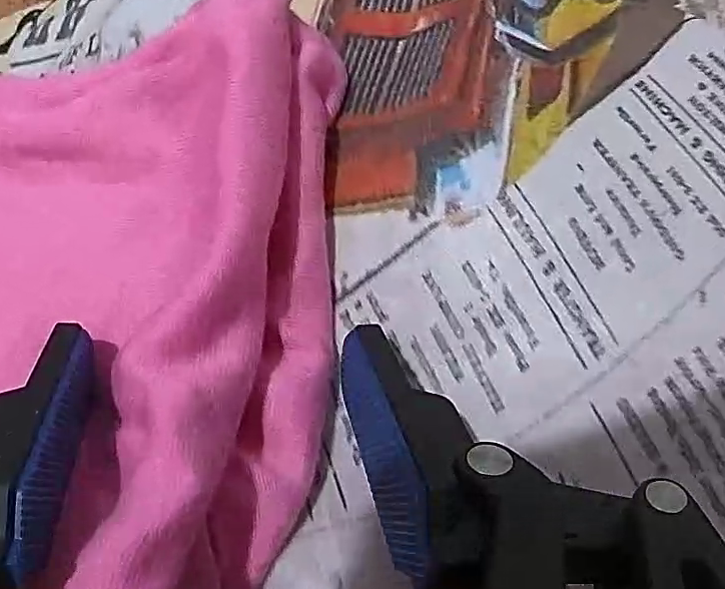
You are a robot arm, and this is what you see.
the surface at (504, 58) range from camera (m) = 0.138
the surface at (247, 399) distance from lens (m) = 0.113
depth at the surface at (40, 409) (m) = 0.084
line length the surface at (449, 18) to the surface at (328, 57) (m) = 0.033
the surface at (449, 18) depth from viewpoint (m) = 0.144
the surface at (137, 221) depth (from camera) (m) = 0.123
greater camera distance (the surface at (328, 57), the surface at (221, 531)) = surface at (328, 57)
